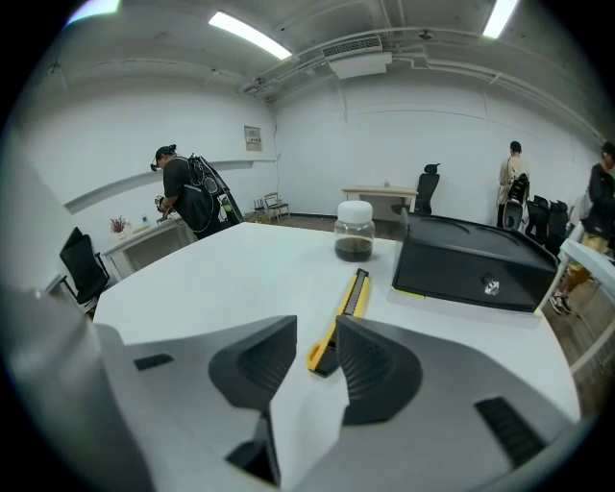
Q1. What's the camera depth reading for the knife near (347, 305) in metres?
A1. 0.16

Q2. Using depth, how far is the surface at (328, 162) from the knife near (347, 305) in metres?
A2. 3.12

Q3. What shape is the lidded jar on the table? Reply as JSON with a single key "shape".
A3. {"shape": "cylindrical"}

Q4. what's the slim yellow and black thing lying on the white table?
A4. a utility knife

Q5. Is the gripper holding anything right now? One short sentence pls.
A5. No, the gripper's fingers are open with nothing held between them.

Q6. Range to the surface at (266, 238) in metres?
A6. 0.42

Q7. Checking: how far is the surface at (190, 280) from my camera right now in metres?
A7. 0.25

